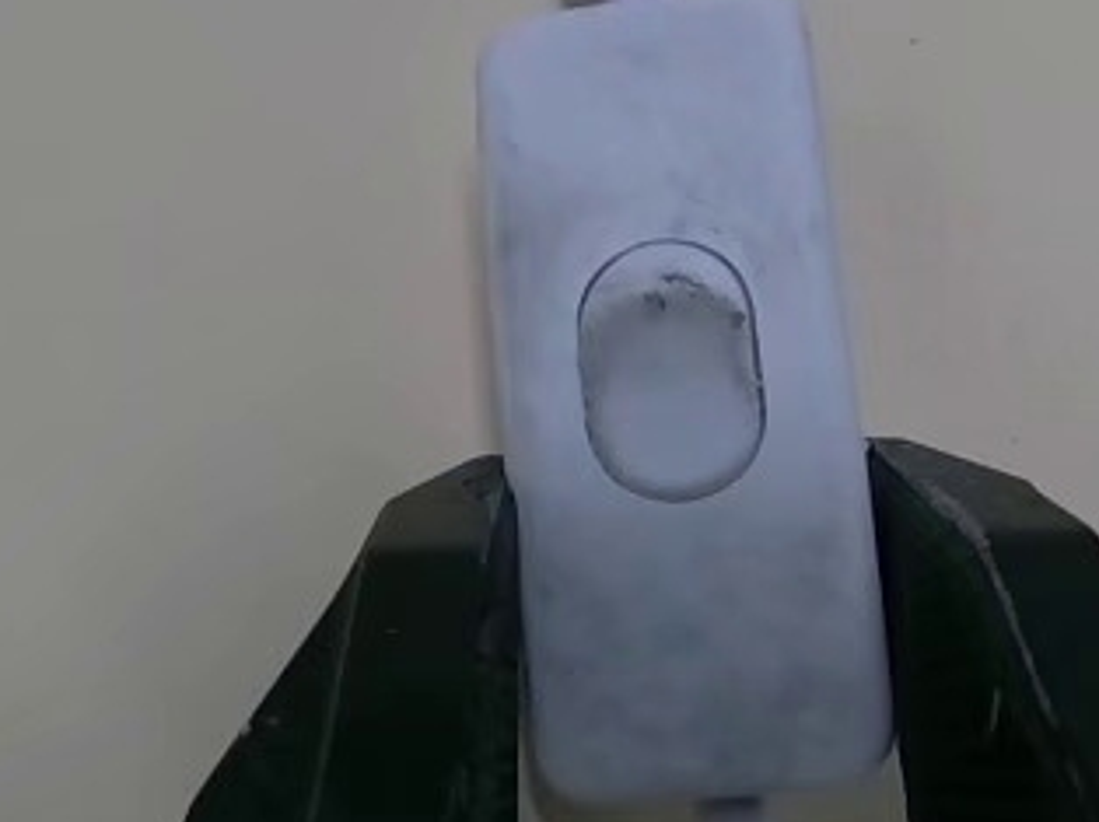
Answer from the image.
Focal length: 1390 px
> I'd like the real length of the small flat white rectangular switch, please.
I'd say 52 mm.
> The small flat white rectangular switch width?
Roughly 22 mm.
